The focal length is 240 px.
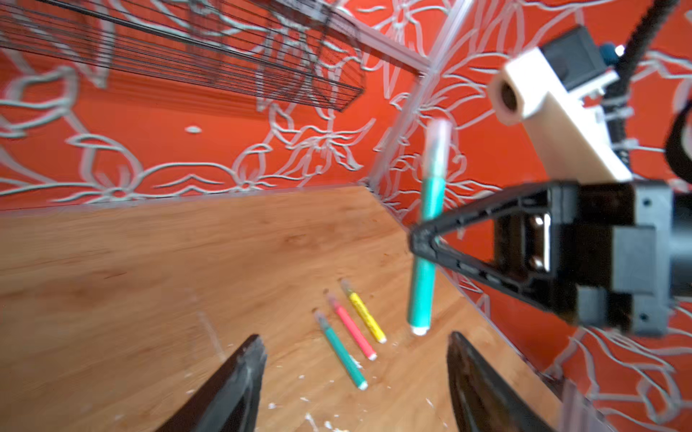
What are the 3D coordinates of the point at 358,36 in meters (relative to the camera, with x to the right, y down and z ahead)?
(0.014, -0.342, 0.517)

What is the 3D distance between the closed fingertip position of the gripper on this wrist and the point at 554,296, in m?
0.113

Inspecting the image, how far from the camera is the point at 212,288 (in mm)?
397

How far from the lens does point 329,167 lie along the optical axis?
755 millimetres

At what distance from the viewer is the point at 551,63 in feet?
0.448

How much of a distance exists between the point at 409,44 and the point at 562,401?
2.791 feet

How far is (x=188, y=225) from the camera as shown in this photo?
462mm

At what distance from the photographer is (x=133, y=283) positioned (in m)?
0.356

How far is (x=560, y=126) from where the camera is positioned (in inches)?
5.45

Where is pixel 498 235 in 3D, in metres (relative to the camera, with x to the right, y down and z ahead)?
(0.098, 0.017, 0.162)

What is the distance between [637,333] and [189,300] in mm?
463

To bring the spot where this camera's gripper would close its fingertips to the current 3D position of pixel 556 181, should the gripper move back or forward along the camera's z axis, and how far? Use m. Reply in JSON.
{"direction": "forward", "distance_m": 0.035}

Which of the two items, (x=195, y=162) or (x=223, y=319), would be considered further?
(x=195, y=162)

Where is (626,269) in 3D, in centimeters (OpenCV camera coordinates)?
(11.8, 2.5, 10.4)

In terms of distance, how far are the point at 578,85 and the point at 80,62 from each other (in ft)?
1.790

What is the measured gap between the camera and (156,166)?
46.2cm

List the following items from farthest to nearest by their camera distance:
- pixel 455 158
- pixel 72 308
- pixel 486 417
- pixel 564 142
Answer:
pixel 455 158
pixel 72 308
pixel 564 142
pixel 486 417

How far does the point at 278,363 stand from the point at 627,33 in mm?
812

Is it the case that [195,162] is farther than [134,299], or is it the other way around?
[195,162]

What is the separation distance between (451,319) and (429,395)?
186 millimetres

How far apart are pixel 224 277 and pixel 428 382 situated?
397mm

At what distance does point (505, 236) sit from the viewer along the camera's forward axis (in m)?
0.156

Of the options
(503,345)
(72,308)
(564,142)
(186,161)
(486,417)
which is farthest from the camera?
(503,345)

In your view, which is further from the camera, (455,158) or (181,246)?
(455,158)

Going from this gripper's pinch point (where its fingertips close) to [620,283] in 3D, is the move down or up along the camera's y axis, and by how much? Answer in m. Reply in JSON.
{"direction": "up", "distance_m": 0.020}

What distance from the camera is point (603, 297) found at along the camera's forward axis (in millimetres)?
110

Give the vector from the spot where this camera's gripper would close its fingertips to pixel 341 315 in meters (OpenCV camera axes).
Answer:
(-0.018, 0.134, 0.353)
